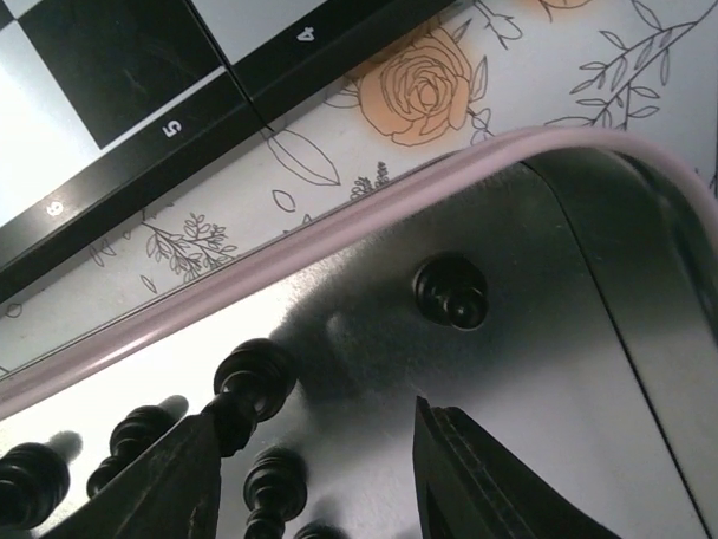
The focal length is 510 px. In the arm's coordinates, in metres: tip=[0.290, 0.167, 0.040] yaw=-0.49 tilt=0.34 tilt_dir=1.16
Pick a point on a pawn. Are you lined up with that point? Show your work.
Pawn: at (278, 474)
Where the gripper would land: (331, 386)
Offset right in the image ≈ -0.012 m
Offset up in the image ≈ -0.019 m
Image right, in the arm's axes = (cos(yaw), sin(yaw)) = (cos(-0.49), sin(-0.49)) = (0.882, -0.471)
Image up, in the arm's axes = (-sin(yaw), cos(yaw)) = (0.471, 0.882)
Move = offset right × image right + offset up × image up = -0.012 × (0.882, -0.471) + (-0.019) × (0.471, 0.882) = (-0.020, -0.011) m
New position = tip + move = (0.290, 0.167) + (-0.020, -0.011) = (0.270, 0.156) m
Distance to move = √((-0.020)² + (-0.011)²) = 0.023 m
Lined up (within 0.02 m)? 0.023 ≥ 0.02, so no
